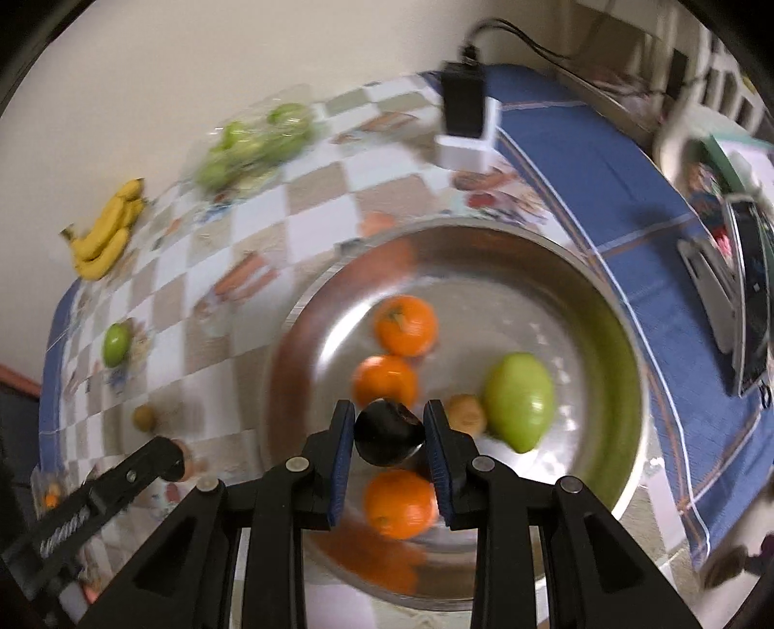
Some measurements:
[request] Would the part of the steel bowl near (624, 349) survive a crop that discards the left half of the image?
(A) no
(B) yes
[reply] B
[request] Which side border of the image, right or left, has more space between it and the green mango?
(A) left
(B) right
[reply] A
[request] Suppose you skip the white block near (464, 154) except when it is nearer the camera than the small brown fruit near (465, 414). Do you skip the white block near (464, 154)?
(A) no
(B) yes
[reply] B
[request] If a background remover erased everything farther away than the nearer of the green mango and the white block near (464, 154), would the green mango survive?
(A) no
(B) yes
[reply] B
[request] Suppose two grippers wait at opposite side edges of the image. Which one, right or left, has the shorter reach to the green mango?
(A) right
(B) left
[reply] A
